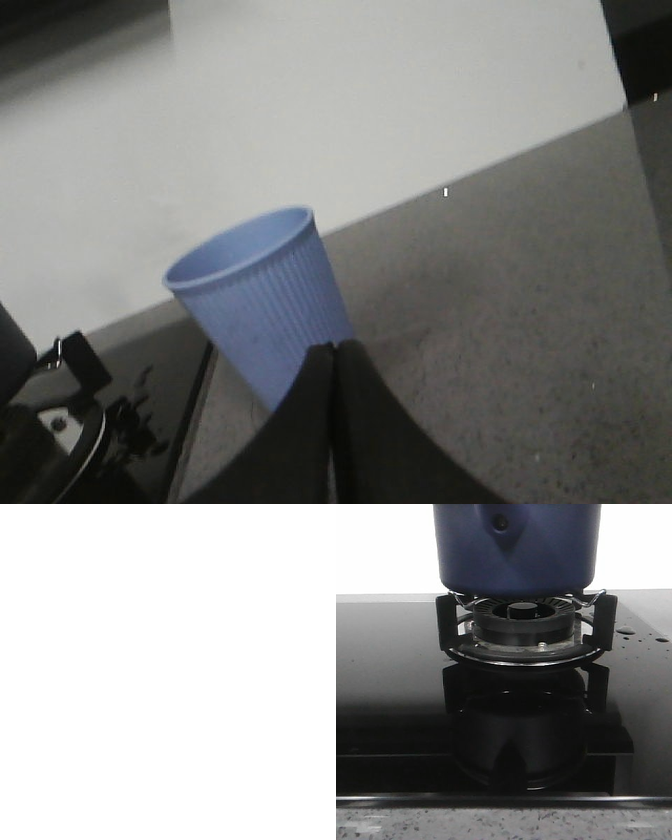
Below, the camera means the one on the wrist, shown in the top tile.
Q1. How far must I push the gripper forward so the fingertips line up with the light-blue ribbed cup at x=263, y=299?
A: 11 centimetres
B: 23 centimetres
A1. A: 11 centimetres

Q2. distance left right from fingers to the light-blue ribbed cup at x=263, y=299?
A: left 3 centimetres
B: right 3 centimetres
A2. A: left 3 centimetres

